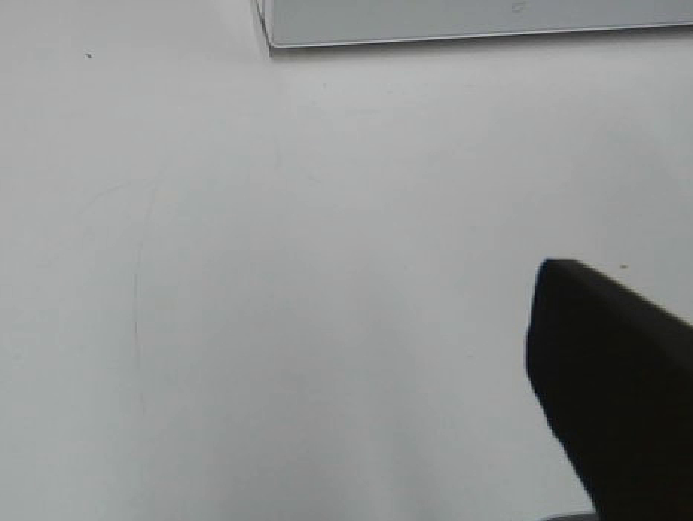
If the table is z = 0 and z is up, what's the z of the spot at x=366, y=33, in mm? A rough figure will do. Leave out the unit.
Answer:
25
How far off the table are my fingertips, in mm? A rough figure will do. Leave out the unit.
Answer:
247
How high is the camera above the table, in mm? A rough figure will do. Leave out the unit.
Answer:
360
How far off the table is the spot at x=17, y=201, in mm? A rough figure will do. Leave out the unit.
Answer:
0
